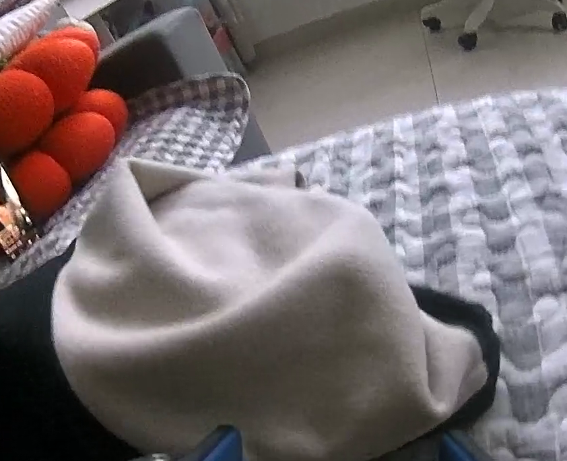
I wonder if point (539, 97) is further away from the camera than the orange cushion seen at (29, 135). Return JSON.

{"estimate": false}

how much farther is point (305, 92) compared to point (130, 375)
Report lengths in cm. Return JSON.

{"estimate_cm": 159.8}

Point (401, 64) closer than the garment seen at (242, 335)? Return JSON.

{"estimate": false}

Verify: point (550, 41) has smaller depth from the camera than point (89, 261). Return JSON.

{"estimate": false}

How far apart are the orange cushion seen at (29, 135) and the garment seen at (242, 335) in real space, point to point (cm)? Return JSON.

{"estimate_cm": 67.1}

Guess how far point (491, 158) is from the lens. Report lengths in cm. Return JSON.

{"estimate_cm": 31.1}

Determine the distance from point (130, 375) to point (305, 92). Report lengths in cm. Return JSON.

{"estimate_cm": 168.9}

